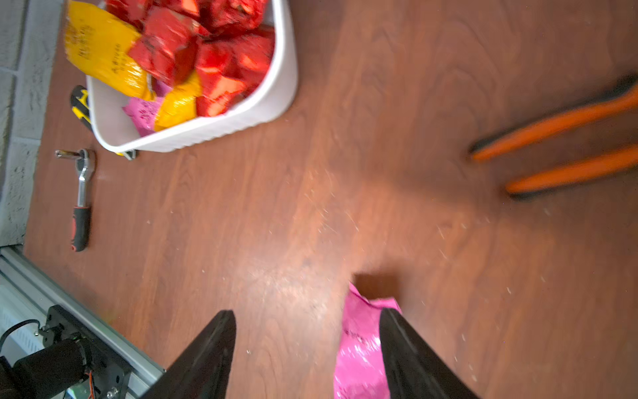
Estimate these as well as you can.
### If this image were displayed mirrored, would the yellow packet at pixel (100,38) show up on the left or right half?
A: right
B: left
A

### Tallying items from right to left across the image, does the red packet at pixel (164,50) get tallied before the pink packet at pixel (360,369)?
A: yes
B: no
B

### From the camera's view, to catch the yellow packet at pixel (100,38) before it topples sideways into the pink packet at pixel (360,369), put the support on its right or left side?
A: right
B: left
A

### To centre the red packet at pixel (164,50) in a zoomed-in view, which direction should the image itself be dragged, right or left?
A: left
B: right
B

